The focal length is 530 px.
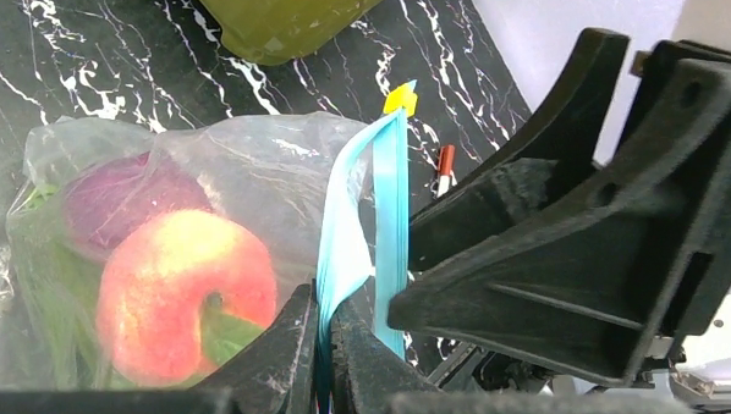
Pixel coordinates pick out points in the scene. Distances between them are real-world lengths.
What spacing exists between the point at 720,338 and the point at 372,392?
0.46 metres

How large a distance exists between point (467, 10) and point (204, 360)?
0.64 meters

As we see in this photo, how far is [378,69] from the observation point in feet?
1.84

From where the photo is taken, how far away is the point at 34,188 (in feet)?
1.02

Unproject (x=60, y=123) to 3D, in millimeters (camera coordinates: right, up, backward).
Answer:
(-200, 55, -335)

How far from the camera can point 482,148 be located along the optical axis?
2.084 feet

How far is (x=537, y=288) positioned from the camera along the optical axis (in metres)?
0.17

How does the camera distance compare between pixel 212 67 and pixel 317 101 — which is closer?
pixel 212 67

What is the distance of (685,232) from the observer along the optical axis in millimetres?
151

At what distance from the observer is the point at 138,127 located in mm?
369

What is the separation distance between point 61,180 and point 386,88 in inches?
13.26

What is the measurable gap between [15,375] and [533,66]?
68.9 cm

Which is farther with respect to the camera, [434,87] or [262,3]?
[434,87]

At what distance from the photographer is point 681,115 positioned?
0.474ft

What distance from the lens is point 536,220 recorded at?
165mm

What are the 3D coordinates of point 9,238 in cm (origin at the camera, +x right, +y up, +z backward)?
(-21.1, -1.9, -29.7)

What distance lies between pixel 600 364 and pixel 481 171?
83mm

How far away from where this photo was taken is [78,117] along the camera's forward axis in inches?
13.60

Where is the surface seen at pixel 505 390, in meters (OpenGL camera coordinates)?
(0.136, -0.180, -0.519)

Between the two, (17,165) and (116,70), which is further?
(116,70)

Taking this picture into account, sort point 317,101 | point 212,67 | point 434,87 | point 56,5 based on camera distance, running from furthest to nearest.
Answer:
point 434,87 → point 317,101 → point 212,67 → point 56,5

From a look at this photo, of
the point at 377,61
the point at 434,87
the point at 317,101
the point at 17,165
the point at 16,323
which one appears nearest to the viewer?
the point at 16,323

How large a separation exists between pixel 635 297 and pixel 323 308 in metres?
0.10
